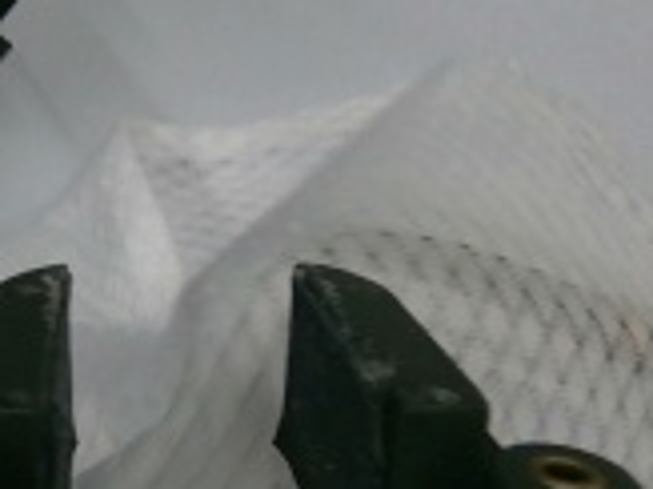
[request] The spot at pixel [278, 14] further away than the spot at pixel [294, 142]? (yes/no)
[reply] yes
[request] Which is the more distant of the spot at pixel [434, 366] and the spot at pixel [578, 42]?
[reply] spot at pixel [578, 42]
[request] closer to camera: the spot at pixel [54, 198] or the spot at pixel [34, 62]?
[reply] spot at pixel [54, 198]
[request] camera to the spot at pixel [126, 186] distance pls
I need it in inches.
[reply] 9.9
